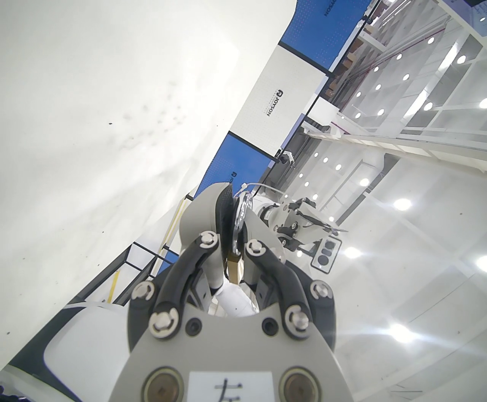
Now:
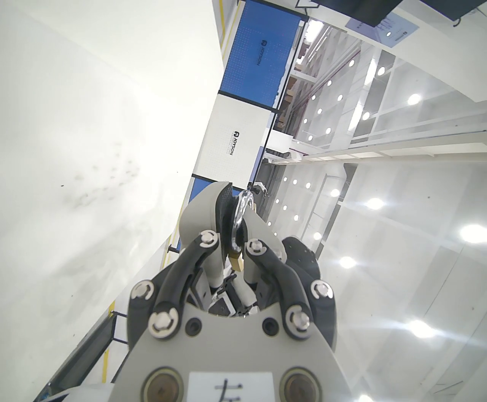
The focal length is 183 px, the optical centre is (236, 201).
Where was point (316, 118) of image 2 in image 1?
[372, 94]
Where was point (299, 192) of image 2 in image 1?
[326, 172]
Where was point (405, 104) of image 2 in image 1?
[475, 106]
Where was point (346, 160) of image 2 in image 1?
[389, 151]
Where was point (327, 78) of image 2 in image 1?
[398, 51]
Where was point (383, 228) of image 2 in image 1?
[401, 231]
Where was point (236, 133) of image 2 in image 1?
[279, 92]
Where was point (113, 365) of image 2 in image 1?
[121, 283]
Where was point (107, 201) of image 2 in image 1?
[150, 147]
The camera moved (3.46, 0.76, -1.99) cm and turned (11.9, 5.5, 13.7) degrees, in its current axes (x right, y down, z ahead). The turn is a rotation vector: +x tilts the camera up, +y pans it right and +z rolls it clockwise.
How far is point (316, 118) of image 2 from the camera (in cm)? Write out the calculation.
In image 1: (372, 94)
Lens distortion: too large to triangulate
Depth by eye ≈ 876.4 cm
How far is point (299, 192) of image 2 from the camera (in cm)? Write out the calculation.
In image 1: (326, 172)
Lens distortion: small
With the camera's turn undone = (326, 172) rotated by (-11.9, -5.5, -13.7) degrees = (299, 193)
Shift in y = 193 − 192 = 1 px, too small to triangulate
Depth by eye ≈ 915.7 cm
